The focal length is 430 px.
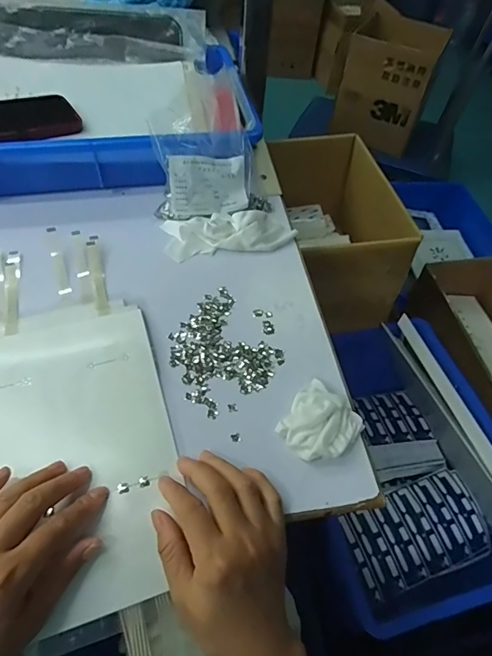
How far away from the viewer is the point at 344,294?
714 mm

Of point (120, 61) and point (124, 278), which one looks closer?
point (124, 278)

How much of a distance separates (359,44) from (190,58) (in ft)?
3.728

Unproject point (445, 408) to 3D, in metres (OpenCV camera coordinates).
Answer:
(0.340, 0.138, 0.733)

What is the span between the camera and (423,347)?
77.9cm

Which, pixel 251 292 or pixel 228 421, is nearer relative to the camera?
pixel 228 421

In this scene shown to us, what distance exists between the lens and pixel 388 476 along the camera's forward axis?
786mm

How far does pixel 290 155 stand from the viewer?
0.909 metres

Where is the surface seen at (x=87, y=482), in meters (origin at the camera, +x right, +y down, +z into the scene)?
(-0.128, 0.125, 0.346)

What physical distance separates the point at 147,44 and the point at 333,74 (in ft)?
5.885

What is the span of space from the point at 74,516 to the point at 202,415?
0.132m

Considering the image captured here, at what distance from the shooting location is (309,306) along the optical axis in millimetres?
478

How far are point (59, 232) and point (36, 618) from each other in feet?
1.235

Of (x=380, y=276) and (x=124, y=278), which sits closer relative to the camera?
(x=124, y=278)

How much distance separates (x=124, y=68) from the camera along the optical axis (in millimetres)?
669

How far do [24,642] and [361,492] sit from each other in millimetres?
262

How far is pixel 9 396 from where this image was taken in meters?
0.384

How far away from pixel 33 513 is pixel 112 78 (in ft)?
2.108

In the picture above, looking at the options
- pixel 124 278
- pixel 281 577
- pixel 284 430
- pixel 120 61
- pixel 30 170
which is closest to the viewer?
pixel 281 577

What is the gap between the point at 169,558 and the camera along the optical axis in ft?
1.017

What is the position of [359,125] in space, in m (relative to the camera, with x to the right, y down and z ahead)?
(0.449, -0.802, 1.701)

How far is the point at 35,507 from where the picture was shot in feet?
0.980

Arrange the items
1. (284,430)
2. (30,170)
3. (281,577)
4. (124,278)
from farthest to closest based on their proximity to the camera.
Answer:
(30,170)
(124,278)
(284,430)
(281,577)
